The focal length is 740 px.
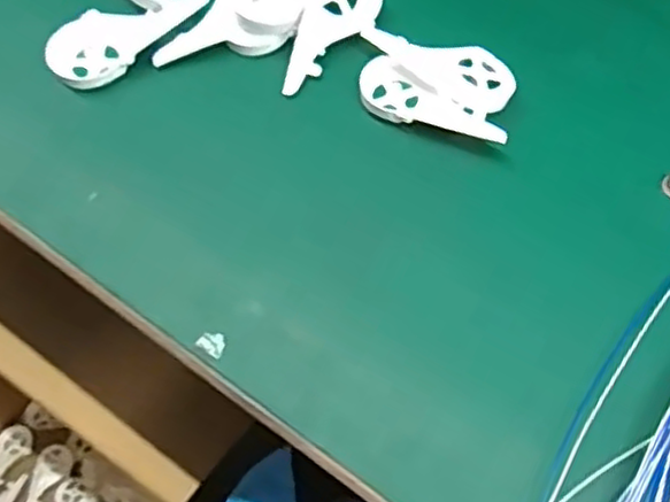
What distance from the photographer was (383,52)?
447 millimetres

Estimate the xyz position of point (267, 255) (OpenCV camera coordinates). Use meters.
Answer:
(-0.034, 0.001, 0.414)

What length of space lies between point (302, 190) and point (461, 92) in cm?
10.9

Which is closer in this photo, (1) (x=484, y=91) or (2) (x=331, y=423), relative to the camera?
(2) (x=331, y=423)

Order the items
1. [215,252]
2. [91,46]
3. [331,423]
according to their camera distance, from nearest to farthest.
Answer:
1. [331,423]
2. [215,252]
3. [91,46]

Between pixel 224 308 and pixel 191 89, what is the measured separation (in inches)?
5.69

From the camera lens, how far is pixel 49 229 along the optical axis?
0.424 meters

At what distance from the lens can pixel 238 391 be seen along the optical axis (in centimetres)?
38.0

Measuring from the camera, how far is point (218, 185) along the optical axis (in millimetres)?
437

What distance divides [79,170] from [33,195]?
0.087 feet

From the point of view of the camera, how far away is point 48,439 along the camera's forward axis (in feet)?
3.650

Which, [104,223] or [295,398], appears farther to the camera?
[104,223]

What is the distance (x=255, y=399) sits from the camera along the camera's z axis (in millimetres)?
379

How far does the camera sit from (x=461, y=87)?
1.384 feet

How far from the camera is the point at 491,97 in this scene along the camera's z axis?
42.1 centimetres

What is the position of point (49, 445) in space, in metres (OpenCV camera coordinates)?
(-0.377, 0.259, 1.108)

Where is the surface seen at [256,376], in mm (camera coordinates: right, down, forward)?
(-36, 61, 384)

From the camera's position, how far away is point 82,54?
0.470m

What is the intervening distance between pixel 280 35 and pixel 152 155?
105mm

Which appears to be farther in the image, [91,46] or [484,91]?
[91,46]

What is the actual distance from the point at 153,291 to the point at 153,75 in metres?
0.139

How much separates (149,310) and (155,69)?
6.06 inches

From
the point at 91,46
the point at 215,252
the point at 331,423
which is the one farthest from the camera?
the point at 91,46
